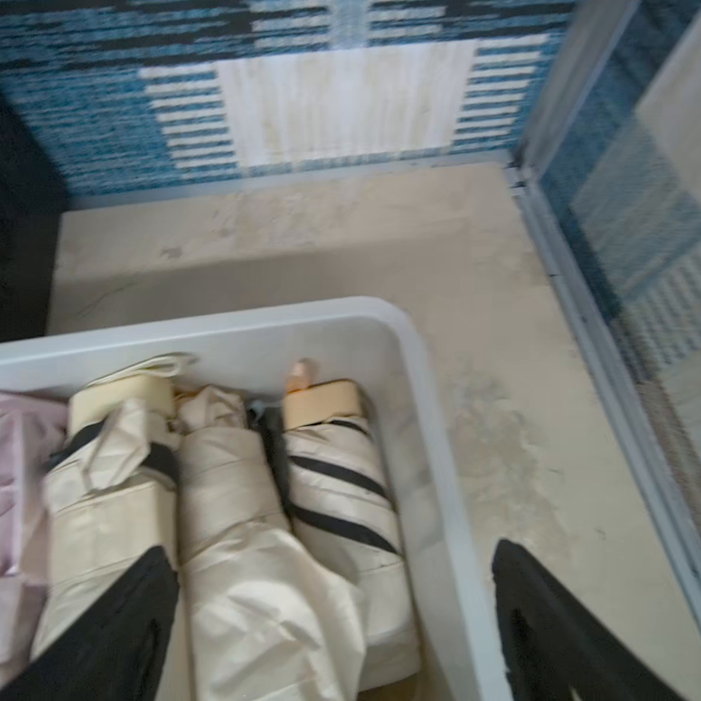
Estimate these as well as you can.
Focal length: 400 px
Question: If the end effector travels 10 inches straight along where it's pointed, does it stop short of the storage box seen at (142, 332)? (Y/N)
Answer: N.

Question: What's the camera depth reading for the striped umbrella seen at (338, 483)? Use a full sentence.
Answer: Along the camera's viewing axis, the striped umbrella seen at (338, 483) is 9.4 inches out.

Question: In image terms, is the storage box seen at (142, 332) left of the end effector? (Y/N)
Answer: Y.

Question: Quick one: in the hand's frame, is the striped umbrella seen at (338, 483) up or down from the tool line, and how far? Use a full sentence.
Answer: The up/down offset of the striped umbrella seen at (338, 483) from the tool axis, in the tool frame, is 3.5 inches down.

